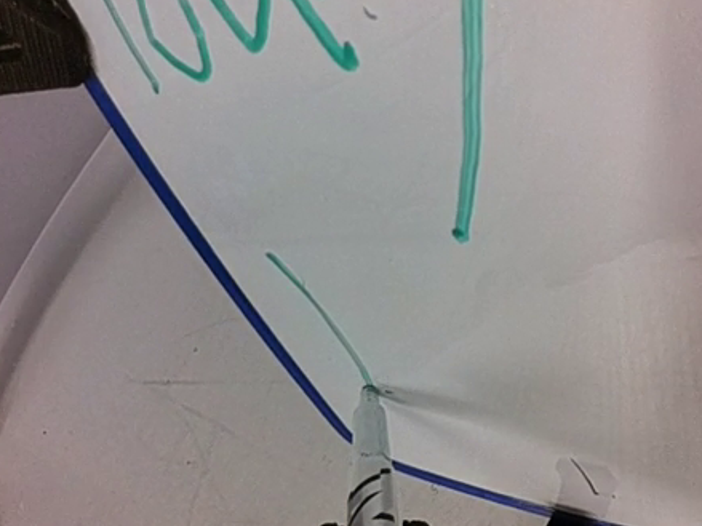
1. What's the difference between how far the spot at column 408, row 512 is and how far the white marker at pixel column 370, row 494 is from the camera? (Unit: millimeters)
Around 85 millimetres, I think.
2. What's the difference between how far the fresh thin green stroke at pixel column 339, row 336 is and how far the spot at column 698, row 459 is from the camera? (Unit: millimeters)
Around 40 millimetres, I think.
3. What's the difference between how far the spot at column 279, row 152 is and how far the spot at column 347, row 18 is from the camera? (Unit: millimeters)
Around 27 millimetres, I think.
